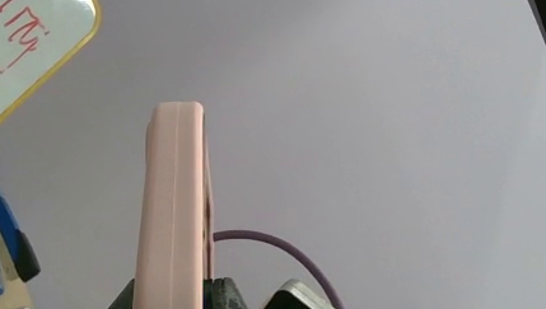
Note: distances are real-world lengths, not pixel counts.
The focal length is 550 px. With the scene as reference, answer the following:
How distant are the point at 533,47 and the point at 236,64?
49.4cm

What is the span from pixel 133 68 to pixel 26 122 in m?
0.19

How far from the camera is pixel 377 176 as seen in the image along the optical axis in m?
0.90

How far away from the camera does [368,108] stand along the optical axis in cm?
91.3

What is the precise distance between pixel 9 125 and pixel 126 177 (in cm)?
20.4

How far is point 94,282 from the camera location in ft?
2.70

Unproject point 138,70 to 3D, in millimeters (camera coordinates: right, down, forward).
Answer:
(-218, -134, 871)

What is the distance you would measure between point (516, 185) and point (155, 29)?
25.05 inches

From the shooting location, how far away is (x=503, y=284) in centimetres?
91.1

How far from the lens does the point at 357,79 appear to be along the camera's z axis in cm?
91.6

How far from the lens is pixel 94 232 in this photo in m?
0.83

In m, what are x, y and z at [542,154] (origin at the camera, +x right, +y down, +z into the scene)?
(0.437, 0.002, 0.944)

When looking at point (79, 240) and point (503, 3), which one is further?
point (503, 3)

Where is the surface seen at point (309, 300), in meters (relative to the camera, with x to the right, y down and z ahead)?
(0.020, 0.084, 0.311)

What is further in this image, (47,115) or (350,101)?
(350,101)

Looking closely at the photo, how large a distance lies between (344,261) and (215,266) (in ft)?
0.67

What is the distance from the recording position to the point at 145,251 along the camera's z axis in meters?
0.10

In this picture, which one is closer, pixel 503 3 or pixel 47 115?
pixel 47 115

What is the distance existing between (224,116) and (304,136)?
5.22 inches

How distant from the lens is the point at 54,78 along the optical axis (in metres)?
0.85

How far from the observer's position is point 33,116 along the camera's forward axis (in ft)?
2.75

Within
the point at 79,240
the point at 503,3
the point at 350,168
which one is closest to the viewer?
the point at 79,240

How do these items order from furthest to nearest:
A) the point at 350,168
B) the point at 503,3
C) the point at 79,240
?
the point at 503,3, the point at 350,168, the point at 79,240
